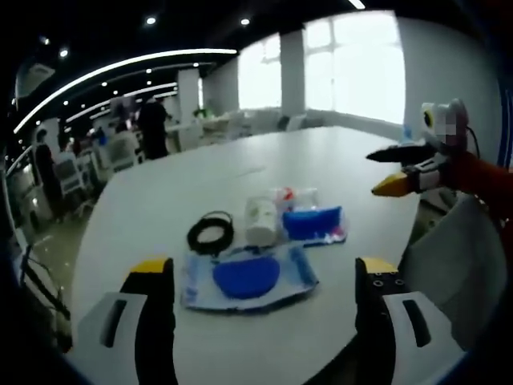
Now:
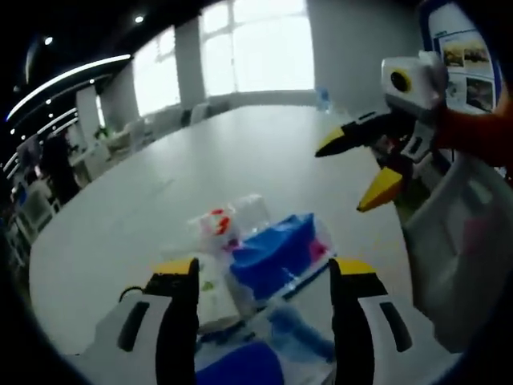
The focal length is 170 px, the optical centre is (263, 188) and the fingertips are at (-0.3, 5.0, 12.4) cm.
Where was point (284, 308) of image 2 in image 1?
[299, 247]
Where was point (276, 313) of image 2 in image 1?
[294, 248]
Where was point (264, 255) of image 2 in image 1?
[303, 216]
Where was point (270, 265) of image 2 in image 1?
[304, 224]
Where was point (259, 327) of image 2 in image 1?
[280, 251]
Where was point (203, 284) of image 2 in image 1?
[266, 213]
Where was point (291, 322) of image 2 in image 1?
[297, 254]
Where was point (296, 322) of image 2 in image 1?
[301, 256]
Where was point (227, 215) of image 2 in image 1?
[292, 192]
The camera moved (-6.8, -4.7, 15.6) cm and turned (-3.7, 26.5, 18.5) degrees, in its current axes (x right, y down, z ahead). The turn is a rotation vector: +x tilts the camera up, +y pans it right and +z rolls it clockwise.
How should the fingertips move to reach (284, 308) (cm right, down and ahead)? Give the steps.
Same point in image 1: (299, 247)
Lens distortion: too large to triangulate
Estimated depth ≈ 14.9 cm
Right of the camera ≈ 2.2 cm
Down from the camera ≈ 12.9 cm
Offset = (right, down, depth) - fingertips = (2.2, 12.9, 14.9) - (-0.3, 5.0, 12.4) = (2.5, 7.9, 2.5) cm
Between the fingers? no
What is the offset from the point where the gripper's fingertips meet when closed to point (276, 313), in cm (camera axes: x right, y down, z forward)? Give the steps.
Same point in image 1: (294, 248)
Lens distortion: too large to triangulate
Estimated depth ≈ 14.7 cm
Right of the camera ≈ 1.4 cm
Down from the camera ≈ 13.4 cm
Offset = (right, down, depth) - fingertips = (1.4, 13.4, 14.7) - (-0.3, 5.0, 12.4) = (1.7, 8.4, 2.3) cm
Between the fingers? no
